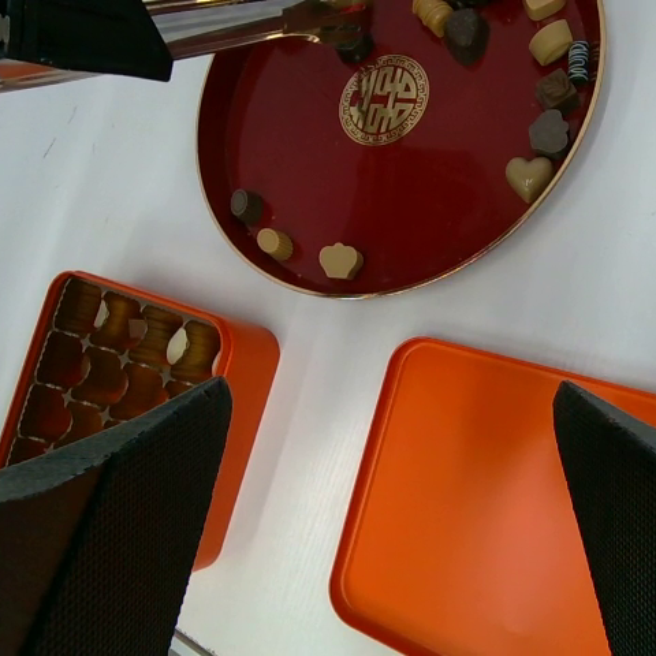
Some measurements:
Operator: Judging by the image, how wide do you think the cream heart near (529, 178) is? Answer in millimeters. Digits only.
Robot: 26
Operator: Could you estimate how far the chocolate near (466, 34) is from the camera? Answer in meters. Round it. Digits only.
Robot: 0.35
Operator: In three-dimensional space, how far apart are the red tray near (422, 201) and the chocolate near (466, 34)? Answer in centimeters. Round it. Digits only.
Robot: 11
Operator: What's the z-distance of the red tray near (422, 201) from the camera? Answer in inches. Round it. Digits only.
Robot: 14
